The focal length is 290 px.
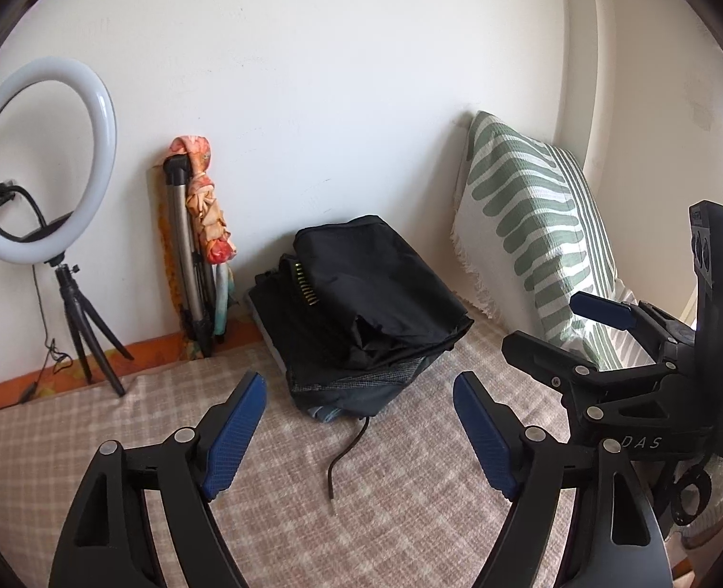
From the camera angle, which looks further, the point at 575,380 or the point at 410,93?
the point at 410,93

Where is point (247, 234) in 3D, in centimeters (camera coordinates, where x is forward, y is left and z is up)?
(43.8, 18.3, 9.5)

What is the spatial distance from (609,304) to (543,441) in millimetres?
162

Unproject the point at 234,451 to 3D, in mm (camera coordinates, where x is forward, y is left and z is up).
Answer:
(76, 40, -49)

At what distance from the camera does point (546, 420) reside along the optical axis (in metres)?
0.354

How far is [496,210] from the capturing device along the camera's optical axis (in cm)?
53.0

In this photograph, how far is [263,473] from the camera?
27.2 centimetres

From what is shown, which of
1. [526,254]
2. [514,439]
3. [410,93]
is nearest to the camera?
[514,439]

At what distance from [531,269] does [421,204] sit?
0.268 metres

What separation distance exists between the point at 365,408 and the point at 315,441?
7.4cm

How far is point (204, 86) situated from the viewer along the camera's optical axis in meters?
0.278

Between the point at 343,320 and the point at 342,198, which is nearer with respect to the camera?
the point at 343,320

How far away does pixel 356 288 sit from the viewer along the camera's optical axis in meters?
0.371

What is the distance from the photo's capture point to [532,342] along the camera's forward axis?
12.2cm

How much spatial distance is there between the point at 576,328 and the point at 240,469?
0.631 metres

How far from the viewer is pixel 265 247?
468 millimetres

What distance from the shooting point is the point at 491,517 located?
23.6 cm

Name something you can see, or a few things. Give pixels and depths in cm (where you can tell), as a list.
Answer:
- dark cord (346, 451)
- checked blanket (404, 518): 24.3 cm
- black pants (379, 285): 40.5 cm
